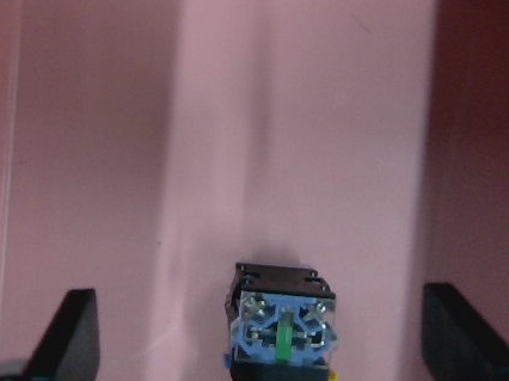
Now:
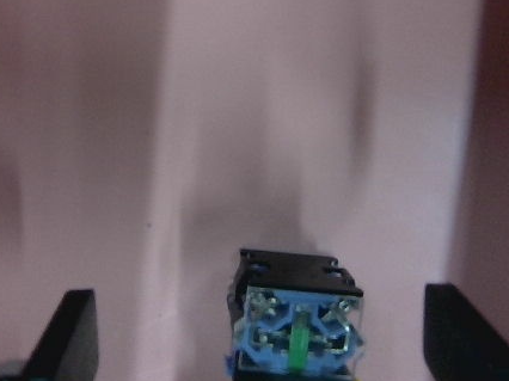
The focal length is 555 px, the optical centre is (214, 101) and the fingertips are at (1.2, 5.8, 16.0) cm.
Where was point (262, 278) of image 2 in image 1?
[253, 285]
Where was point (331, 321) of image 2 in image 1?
[310, 320]
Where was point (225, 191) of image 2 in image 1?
[223, 215]
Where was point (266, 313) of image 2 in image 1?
[257, 313]
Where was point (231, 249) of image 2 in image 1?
[228, 263]
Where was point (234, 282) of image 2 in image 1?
[231, 290]
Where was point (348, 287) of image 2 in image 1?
[324, 291]
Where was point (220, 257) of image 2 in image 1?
[219, 270]
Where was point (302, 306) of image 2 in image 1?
[286, 307]
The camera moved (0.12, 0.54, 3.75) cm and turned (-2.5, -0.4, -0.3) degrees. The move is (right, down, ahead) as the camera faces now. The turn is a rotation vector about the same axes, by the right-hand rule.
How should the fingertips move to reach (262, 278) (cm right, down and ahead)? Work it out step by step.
Match in image 1: (253, 285)
Lens distortion: small
Without the rotation = (253, 285) rotated by (2.5, 0.4, 0.3) degrees = (255, 259)
Parallax in y = 259 - 278 = -19 px
Pixels from centre = 259 - 101 = 158 px
Depth = (focal length * move down - pixels from centre * move ahead) / parallax = (555 * 0.54 - 158 * 3.75) / (-19) = (299.7 - 592.5) / (-19) = -292.8 / (-19) = 15.4 cm
Right of the camera = (x - centre x) * depth / focal length = (262 - 214) * 15.4 / 555 = 1.3 cm
Down from the camera = (y - centre y) * depth / focal length = (278 - 101) * 15.4 / 555 = 4.9 cm
From the fingertips = (right, down, depth) - fingertips = (1.3, 4.9, 15.4) - (1.2, 5.8, 16.0) = (0.1, -0.9, -0.6) cm
Between the fingers? yes
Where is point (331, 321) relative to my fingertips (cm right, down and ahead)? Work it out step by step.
Match in image 1: (310, 320)
Lens distortion: small
Without the rotation = (310, 320) rotated by (2.5, 0.4, 0.3) degrees = (311, 293)
Parallax in y = 293 - 321 = -28 px
Pixels from centre = 293 - 101 = 192 px
Depth = (focal length * move down - pixels from centre * move ahead) / parallax = (555 * 0.54 - 192 * 3.75) / (-28) = (299.7 - 720) / (-28) = -420.3 / (-28) = 15.0 cm
Right of the camera = (x - centre x) * depth / focal length = (331 - 214) * 15.0 / 555 = 3.2 cm
Down from the camera = (y - centre y) * depth / focal length = (321 - 101) * 15.0 / 555 = 5.9 cm
From the fingertips = (right, down, depth) - fingertips = (3.2, 5.9, 15.0) - (1.2, 5.8, 16.0) = (2.0, 0.1, -1.0) cm
Between the fingers? yes
